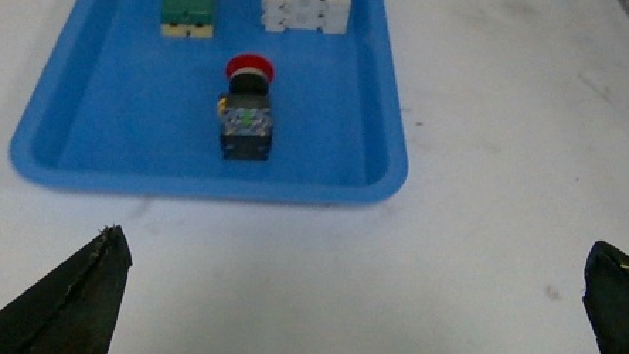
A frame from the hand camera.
What's the sideways direction that gets the gripper in line with the button? left
Would the gripper be moving toward the blue tray at <115, 111> if it traveled left? yep
